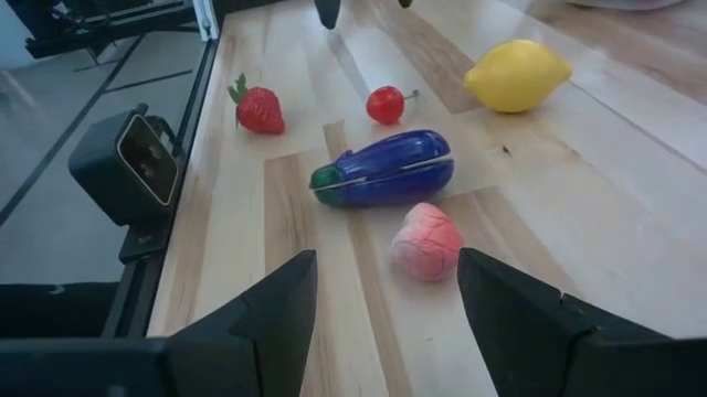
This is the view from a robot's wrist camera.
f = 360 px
Seen from the camera, the spot at (491, 259) lies at a depth of 10 cm.
Of the pair the spot at (643, 190) and the spot at (33, 39), the one farther out is the spot at (33, 39).
The direct distance between the spot at (643, 190) and the spot at (33, 39) works out to 72 cm.
In the depth comparison of the spot at (449, 194) and the spot at (574, 221), the closer one is the spot at (574, 221).
Straight-line distance, the spot at (375, 56) to the spot at (449, 194): 19 cm.
